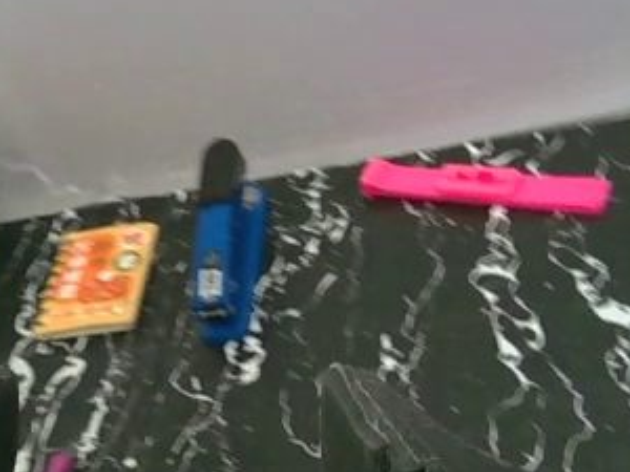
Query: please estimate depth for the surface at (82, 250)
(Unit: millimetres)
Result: Roughly 626 mm from the viewpoint.
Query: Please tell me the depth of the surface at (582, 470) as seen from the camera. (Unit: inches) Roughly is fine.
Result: Close to 16 in.
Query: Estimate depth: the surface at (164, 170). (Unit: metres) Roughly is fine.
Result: 0.69 m from the camera.
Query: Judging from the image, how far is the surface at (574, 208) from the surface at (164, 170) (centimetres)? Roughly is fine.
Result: That's roughly 32 cm.
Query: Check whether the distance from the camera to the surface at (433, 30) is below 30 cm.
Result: no
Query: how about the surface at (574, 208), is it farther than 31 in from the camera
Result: no
